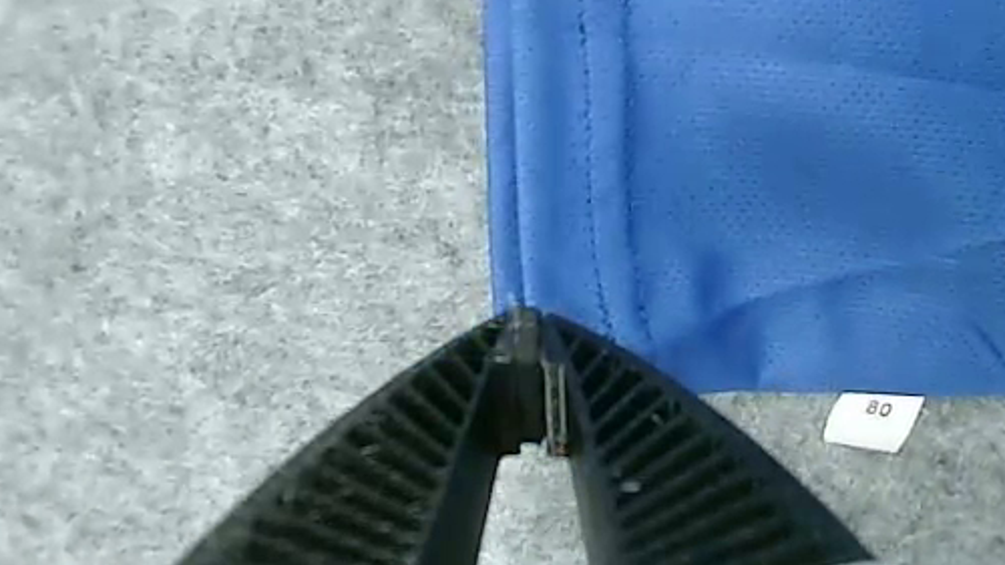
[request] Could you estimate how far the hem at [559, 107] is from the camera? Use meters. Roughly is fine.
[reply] 0.14m
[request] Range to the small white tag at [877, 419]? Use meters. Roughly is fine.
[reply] 0.16m
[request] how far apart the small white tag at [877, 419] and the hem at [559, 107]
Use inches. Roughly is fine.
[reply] 3in
